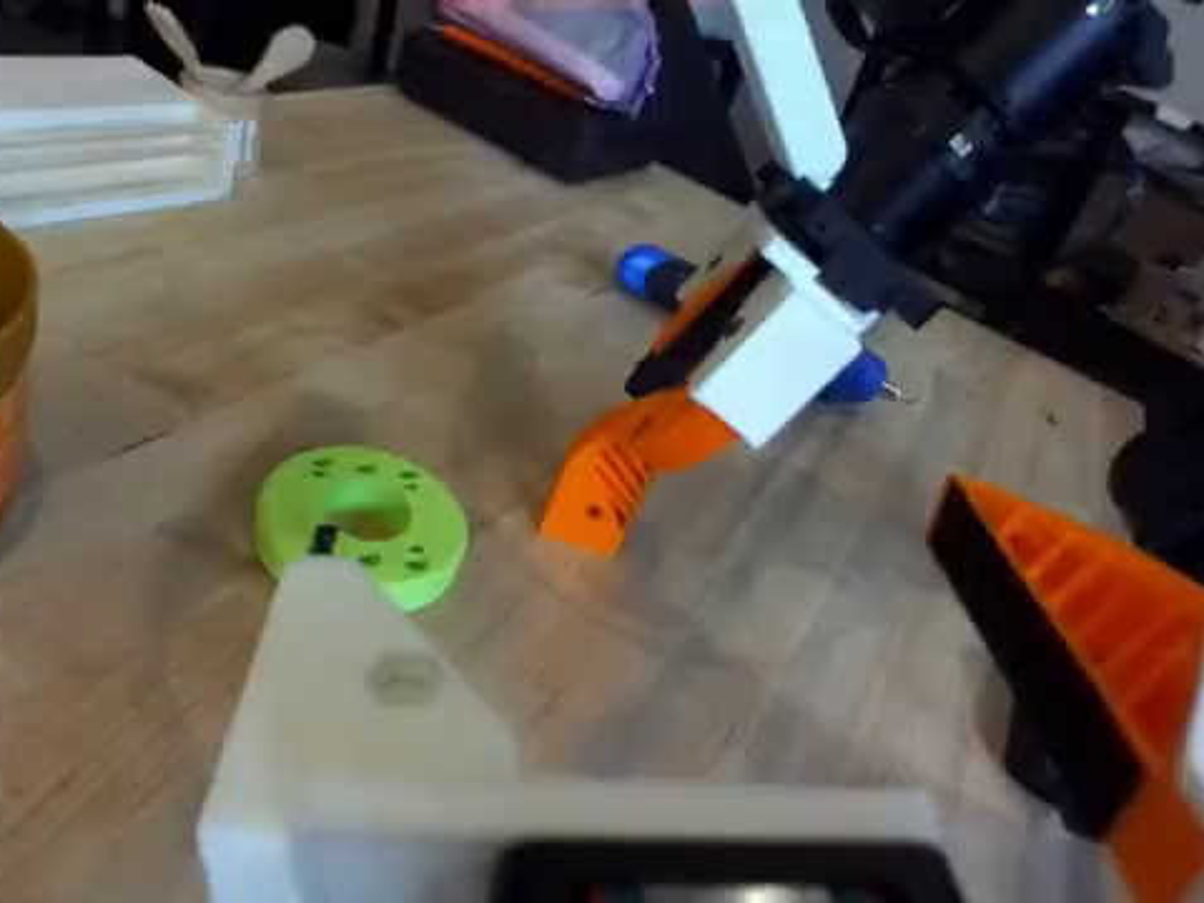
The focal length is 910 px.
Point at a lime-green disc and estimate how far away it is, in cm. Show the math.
Pixel: (349, 487)
Edge pixels: (259, 497), (466, 549)
Span in the image = √((466 − 259)² + (549 − 497)²) = 213 px
True span ≈ 8.8 cm
Depth = focal length × true span / span in the image = 910 × 8.8 / 213 = 37.6 cm
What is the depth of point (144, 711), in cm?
30.5
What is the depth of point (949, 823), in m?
0.37
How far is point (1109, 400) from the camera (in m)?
0.86
